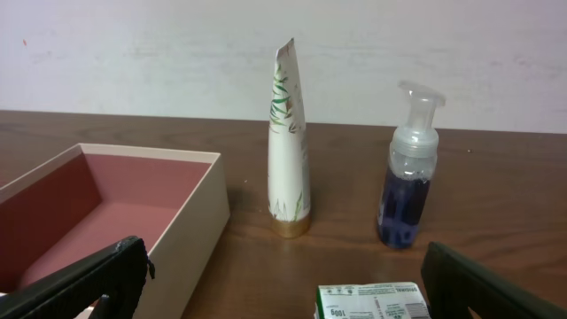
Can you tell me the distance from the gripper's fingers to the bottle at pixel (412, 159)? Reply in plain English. From the end effector fingertips to the bottle at pixel (412, 159) it is 211 millimetres.
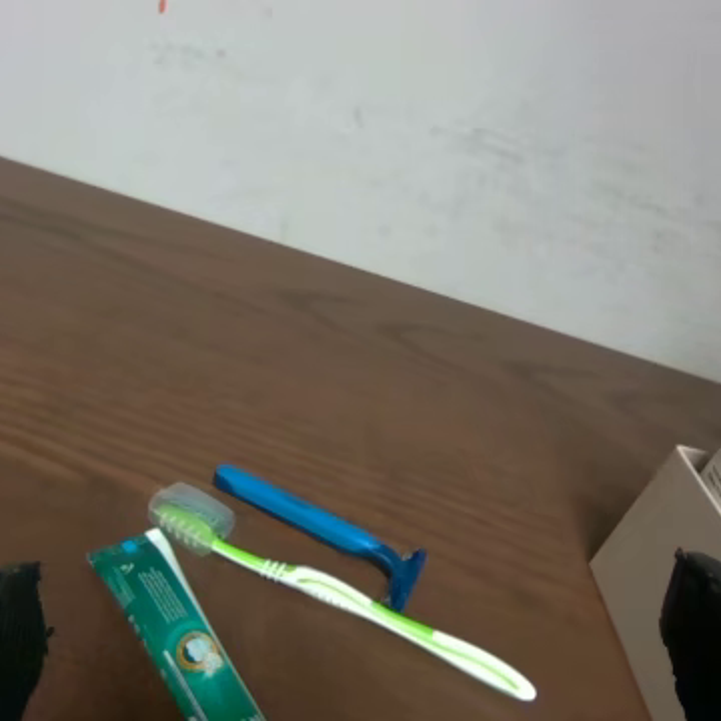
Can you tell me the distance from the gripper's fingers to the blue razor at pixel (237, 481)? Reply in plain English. From the end effector fingertips to the blue razor at pixel (237, 481) it is 241 millimetres.
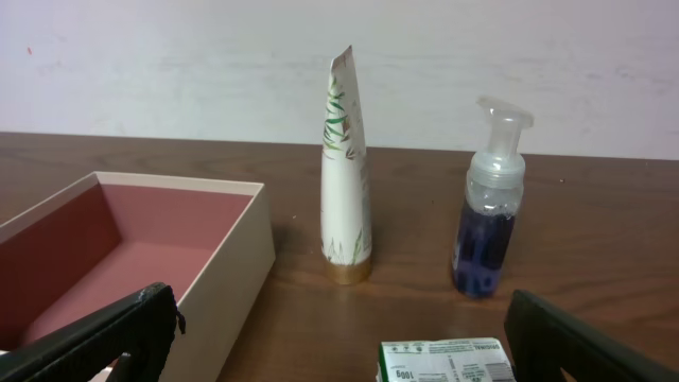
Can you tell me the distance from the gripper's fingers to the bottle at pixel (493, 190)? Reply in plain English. From the end effector fingertips to the bottle at pixel (493, 190) it is 211 millimetres.
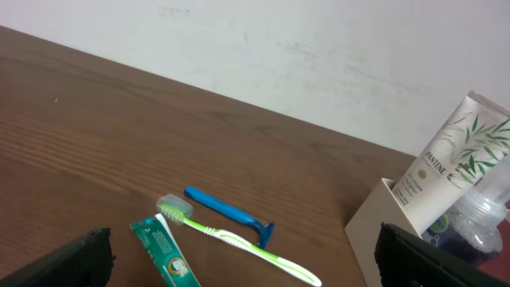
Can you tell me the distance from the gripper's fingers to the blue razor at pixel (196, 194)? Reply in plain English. From the end effector fingertips to the blue razor at pixel (196, 194) it is 240 millimetres.
